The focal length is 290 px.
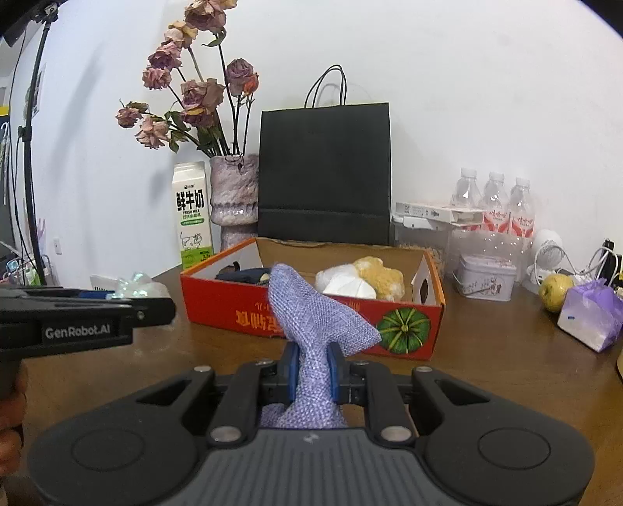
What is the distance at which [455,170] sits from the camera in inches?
20.12

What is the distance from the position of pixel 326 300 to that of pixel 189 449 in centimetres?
12.9

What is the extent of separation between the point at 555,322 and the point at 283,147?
0.577 m

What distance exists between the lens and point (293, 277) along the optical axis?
0.595ft

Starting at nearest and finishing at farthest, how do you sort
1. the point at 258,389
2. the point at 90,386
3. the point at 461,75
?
the point at 258,389, the point at 90,386, the point at 461,75

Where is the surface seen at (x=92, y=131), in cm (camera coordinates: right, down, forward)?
(-86.7, -58.8, 77.3)

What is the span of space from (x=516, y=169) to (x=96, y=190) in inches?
52.44

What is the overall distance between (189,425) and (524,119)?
69.9 centimetres

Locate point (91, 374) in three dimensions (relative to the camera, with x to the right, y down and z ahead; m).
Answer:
(-0.262, 0.111, 0.255)

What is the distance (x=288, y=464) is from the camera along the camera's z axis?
0.047m

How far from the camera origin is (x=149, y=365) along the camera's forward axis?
285 millimetres

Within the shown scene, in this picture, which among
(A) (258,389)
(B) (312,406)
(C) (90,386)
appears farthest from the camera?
(C) (90,386)

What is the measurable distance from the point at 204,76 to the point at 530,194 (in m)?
0.827

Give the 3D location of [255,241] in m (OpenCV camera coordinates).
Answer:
(-0.111, -0.076, 0.552)

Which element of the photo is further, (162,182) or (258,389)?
(162,182)

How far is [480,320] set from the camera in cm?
37.9

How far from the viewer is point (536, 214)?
0.471 m

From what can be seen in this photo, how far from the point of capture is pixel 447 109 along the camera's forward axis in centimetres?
46.9

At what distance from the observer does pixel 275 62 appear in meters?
0.534

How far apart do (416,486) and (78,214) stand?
1.422 metres

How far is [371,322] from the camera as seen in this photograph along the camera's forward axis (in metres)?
0.298

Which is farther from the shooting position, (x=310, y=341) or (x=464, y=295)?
(x=464, y=295)

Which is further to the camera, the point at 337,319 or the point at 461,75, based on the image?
the point at 461,75
